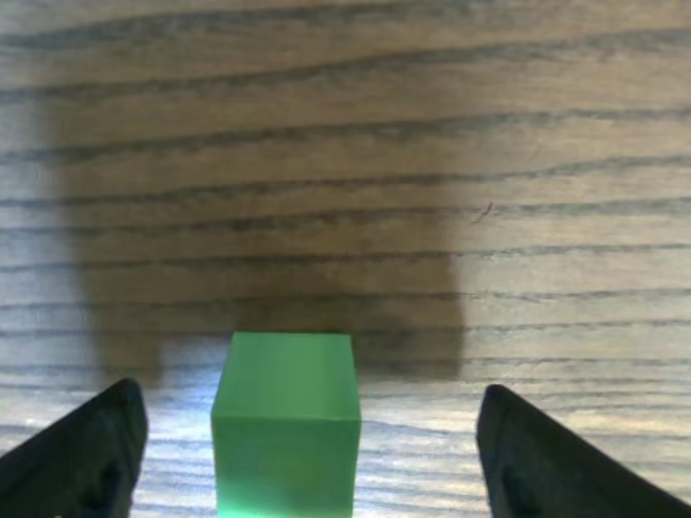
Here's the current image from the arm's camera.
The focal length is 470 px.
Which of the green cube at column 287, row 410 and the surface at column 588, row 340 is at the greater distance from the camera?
The surface at column 588, row 340
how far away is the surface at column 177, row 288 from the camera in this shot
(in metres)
Roughly 0.100 m
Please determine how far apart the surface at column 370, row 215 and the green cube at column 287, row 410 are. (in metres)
Roughly 0.042 m
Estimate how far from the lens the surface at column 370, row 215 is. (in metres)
Roughly 0.098 m
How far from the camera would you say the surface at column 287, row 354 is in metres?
Roughly 0.097 m
